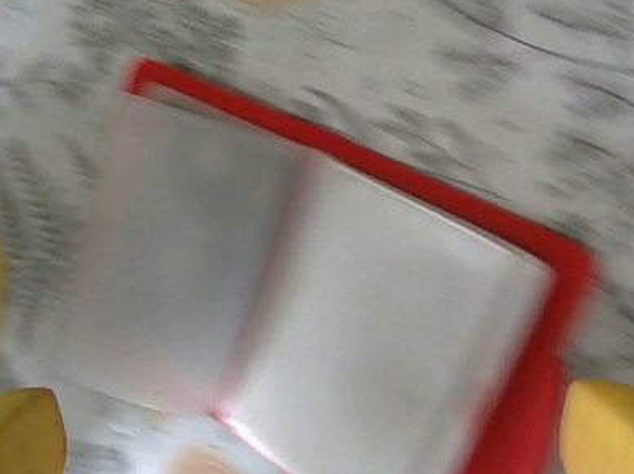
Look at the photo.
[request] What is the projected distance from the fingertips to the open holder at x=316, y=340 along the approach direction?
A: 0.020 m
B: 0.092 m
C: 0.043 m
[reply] B
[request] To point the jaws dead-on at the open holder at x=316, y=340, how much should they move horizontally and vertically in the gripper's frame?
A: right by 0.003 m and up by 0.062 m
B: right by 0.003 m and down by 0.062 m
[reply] B
